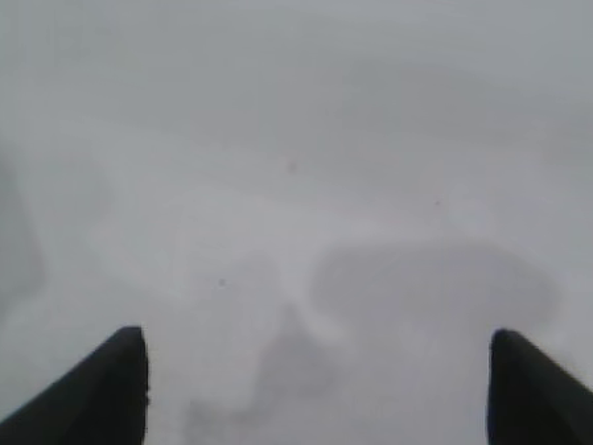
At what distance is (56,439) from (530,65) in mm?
243

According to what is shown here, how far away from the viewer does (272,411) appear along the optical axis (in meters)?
0.26

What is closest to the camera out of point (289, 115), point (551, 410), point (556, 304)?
point (551, 410)

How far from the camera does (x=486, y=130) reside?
27.1 centimetres

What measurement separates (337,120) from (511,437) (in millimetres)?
201

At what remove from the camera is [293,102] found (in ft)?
0.95

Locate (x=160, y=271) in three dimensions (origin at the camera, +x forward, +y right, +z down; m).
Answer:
(0.286, -0.057, 0.020)

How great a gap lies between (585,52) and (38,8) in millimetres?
248

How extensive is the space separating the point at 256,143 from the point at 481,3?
112 millimetres

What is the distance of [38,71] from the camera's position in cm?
31.9

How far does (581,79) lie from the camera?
26.8cm

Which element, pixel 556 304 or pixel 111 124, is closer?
pixel 556 304

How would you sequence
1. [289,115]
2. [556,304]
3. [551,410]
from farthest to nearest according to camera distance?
[289,115] > [556,304] > [551,410]

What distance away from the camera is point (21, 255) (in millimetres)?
300

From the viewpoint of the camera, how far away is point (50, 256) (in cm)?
29.7

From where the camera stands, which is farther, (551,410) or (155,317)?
(155,317)

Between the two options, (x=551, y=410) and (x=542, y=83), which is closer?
(x=551, y=410)

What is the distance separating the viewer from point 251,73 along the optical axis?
298 mm

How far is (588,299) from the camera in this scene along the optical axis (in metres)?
0.25

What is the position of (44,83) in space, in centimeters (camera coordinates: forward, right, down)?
(31.7, -11.6, -6.4)

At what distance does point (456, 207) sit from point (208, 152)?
108 millimetres

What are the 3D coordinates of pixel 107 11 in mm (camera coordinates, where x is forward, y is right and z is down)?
(320, -88, -99)

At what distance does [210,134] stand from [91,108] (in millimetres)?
58
